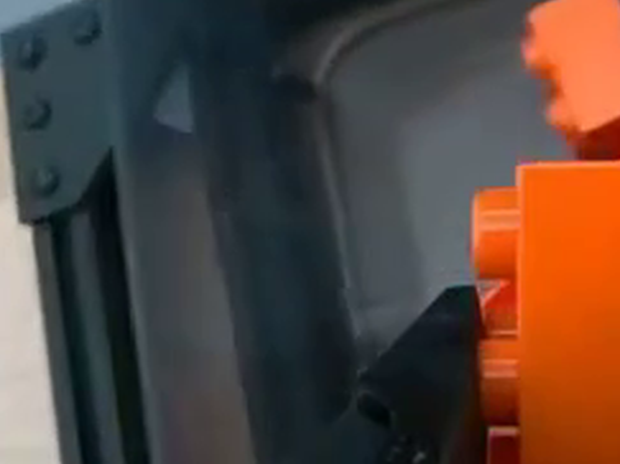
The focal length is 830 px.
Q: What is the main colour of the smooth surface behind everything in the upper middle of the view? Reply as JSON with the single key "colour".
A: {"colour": "grey"}
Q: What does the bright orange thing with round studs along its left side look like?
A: A toy building brick
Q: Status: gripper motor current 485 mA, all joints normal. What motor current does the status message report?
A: 485 mA
Q: Guess how far the spot at pixel (54, 294) is from the lens. [centimetres] Round it.
A: 25
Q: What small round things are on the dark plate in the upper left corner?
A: Bolt or rivet heads
Q: What's the depth of the orange brick at pixel (595, 373) in this frame? [centimetres] Round it.
A: 8
